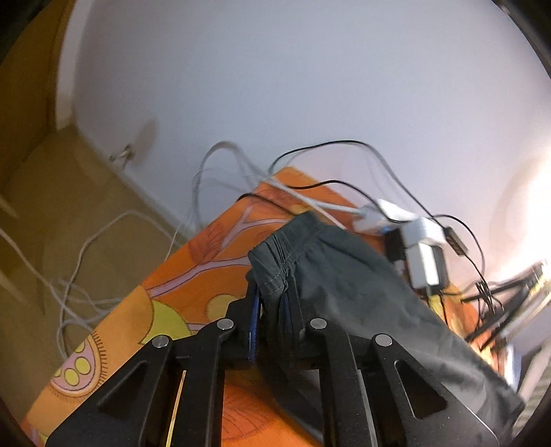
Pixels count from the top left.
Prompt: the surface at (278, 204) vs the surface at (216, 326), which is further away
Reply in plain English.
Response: That would be the surface at (278, 204).

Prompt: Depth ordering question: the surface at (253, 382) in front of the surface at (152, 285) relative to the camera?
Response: Yes

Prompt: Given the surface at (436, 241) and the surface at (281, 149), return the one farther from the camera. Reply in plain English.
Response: The surface at (281, 149) is farther.

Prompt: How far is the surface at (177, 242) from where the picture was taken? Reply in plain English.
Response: It's roughly 545mm from the lens.

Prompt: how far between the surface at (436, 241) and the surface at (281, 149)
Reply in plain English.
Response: The distance is about 284mm.

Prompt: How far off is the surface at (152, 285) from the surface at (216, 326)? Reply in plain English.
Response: 79mm or so.

